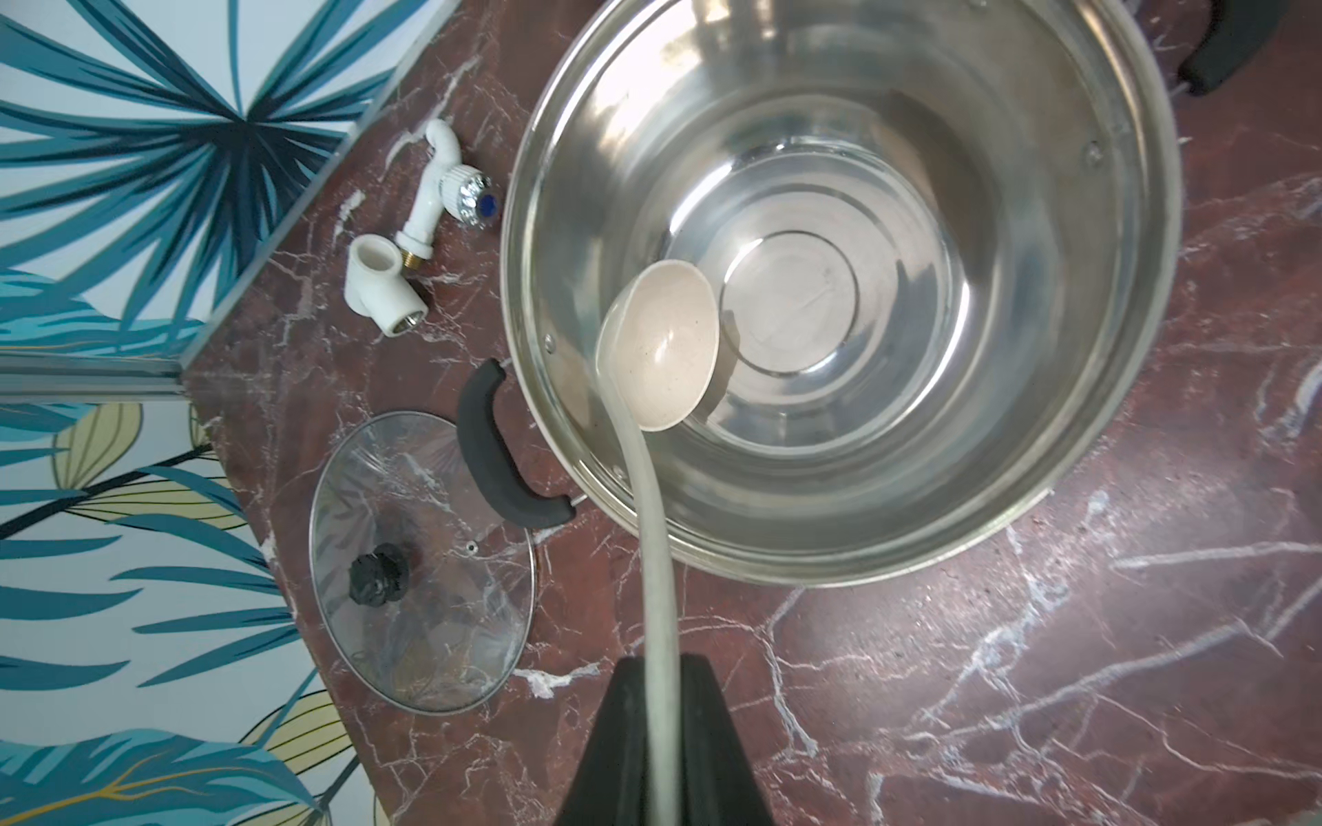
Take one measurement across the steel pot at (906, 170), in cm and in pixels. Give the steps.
Real size ≈ 25.6 cm
Edge pixels: (502, 292), (1168, 292)
Apparent size = 1168 − 502 = 666 px
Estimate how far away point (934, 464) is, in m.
0.214
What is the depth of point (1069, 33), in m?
0.163
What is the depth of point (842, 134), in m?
0.270
